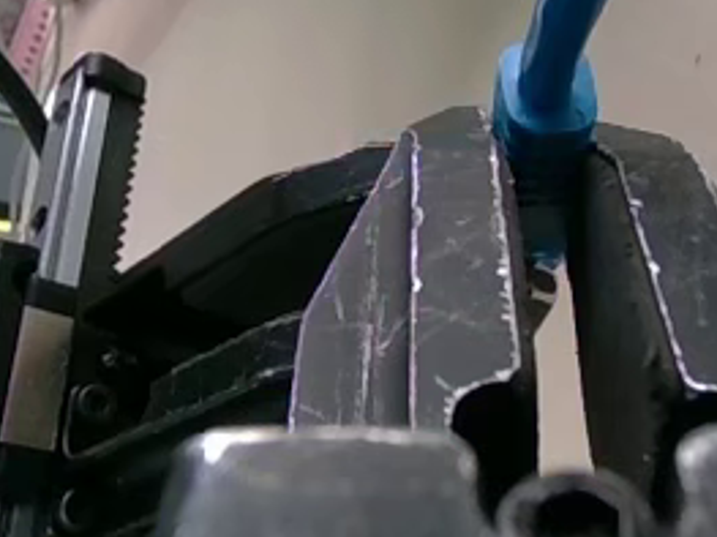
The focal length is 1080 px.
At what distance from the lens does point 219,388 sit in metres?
0.143

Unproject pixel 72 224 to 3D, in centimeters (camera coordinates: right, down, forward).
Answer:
(-4.6, -0.7, 17.8)

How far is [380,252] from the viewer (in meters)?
0.078

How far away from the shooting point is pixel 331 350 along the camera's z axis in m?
0.071

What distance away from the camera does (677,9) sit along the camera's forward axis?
0.193 meters

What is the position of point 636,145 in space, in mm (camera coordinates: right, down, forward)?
(24, -11, 91)

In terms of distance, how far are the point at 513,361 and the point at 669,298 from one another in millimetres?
12

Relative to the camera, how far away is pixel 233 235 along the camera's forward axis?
153 millimetres

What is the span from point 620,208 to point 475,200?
0.44 inches

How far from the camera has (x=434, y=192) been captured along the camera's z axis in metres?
0.082

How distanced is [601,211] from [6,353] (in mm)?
102

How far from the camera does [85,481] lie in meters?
0.157

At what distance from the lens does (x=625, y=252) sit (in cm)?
7.7

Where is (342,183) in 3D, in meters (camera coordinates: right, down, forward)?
(-0.002, -0.011, 0.142)

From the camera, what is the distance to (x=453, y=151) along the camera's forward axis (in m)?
0.088

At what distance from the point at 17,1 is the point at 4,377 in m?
0.657

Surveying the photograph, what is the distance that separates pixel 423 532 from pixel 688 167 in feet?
0.156
